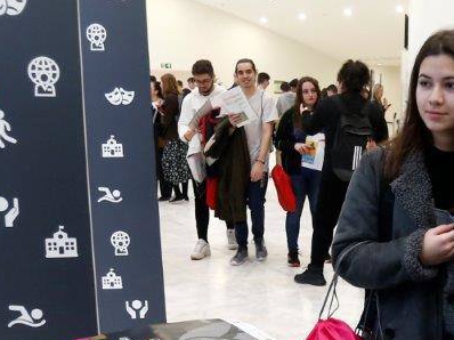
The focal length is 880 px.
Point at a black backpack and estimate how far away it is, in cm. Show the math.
Position in the image: (350, 143)
Endpoints: (339, 178), (365, 102)
Apparent span = √((365 - 339)² + (178 - 102)²) = 80 px
Real span ≈ 36.1 cm
Depth = focal length · real span / apparent span = 880 · 36.1 / 80 = 397.1 cm
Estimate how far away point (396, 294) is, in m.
1.550
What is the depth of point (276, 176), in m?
4.574
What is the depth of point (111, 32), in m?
2.877
